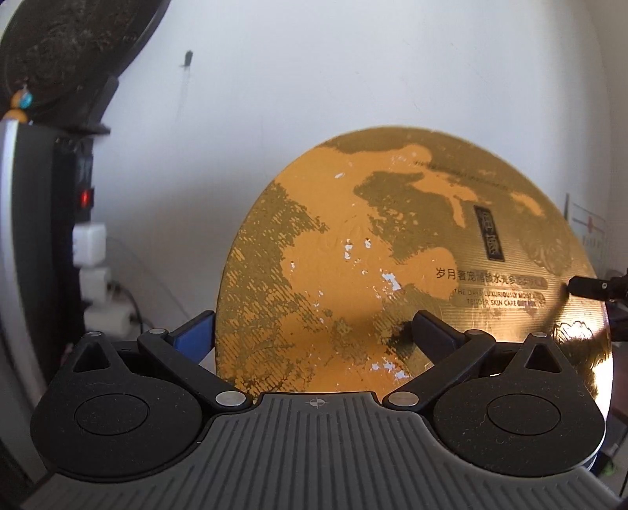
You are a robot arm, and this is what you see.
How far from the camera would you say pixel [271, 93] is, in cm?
37.1 cm

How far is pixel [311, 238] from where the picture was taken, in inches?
5.8 in

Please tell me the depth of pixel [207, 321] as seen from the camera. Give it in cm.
12.0 cm

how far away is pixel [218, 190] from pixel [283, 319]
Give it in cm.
30.4 cm

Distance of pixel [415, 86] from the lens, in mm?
422 mm

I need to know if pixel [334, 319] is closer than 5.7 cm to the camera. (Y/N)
N

